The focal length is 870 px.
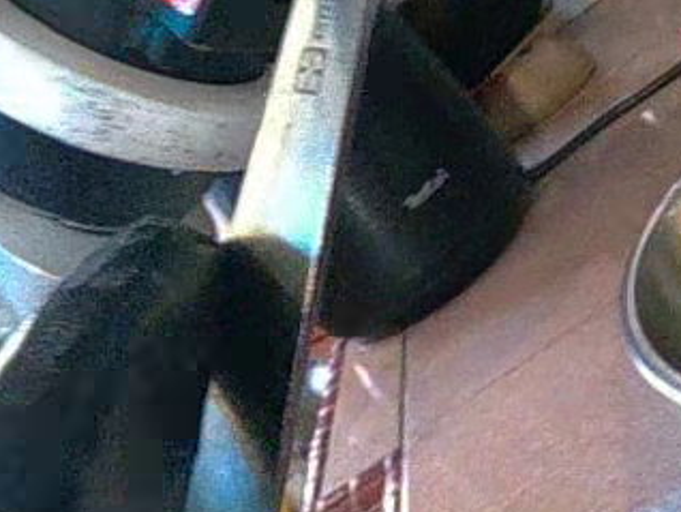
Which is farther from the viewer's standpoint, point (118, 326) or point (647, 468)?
point (647, 468)

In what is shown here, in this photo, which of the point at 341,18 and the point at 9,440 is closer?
the point at 9,440

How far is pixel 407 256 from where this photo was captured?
436mm

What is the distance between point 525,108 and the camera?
0.592 metres

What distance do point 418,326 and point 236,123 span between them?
1.114 ft

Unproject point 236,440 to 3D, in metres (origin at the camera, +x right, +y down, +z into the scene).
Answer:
(-0.011, 0.020, 0.100)

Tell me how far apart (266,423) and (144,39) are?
5.3cm

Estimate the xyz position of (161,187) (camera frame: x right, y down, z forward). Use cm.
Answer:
(-2.8, -1.1, 13.6)

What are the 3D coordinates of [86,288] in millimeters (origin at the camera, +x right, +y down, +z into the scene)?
(-22, 3, 77)

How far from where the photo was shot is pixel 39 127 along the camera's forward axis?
116 mm

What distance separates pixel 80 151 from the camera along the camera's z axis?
0.128 m

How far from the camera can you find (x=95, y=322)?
7.3 centimetres

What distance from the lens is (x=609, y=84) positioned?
55.4 cm

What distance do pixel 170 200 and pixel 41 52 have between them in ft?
0.117

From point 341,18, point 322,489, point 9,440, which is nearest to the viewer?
point 9,440

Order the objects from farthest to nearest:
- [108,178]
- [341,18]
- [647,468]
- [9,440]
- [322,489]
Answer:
[322,489]
[647,468]
[108,178]
[341,18]
[9,440]

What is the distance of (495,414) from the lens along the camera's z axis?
0.321 meters

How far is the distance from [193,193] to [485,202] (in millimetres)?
314

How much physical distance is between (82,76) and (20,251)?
35 millimetres

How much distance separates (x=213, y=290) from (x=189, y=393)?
1.2 cm

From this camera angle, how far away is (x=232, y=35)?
11.0 cm

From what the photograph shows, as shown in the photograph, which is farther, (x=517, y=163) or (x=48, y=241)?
(x=517, y=163)

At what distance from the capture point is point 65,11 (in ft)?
0.372
